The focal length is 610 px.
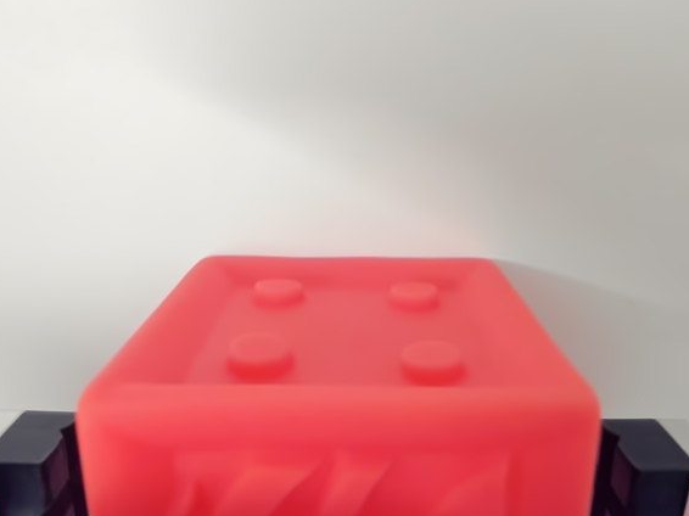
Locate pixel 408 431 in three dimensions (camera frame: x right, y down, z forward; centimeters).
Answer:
(0.7, 1.9, 6.7)

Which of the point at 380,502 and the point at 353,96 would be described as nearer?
the point at 380,502

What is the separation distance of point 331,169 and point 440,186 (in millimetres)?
19

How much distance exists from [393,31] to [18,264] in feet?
0.250

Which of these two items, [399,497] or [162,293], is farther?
[162,293]

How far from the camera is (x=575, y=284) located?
110 millimetres

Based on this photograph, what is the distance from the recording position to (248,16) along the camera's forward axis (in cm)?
9.9

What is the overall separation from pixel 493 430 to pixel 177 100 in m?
0.072

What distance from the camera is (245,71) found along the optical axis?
0.102 m

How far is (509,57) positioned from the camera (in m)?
0.100

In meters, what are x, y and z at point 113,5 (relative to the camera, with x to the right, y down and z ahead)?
(-0.036, -0.040, 0.099)

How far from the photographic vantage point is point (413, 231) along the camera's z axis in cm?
10.8

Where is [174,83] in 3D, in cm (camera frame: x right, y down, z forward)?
(-2.8, -2.9, 10.2)

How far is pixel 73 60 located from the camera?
101mm

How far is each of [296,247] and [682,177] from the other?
67 millimetres

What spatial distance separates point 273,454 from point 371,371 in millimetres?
15

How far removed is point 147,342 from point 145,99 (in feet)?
0.147

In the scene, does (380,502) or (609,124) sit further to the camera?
(609,124)

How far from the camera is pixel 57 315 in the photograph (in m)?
0.113

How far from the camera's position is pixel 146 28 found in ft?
0.328

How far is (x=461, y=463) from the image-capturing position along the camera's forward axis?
0.222 ft
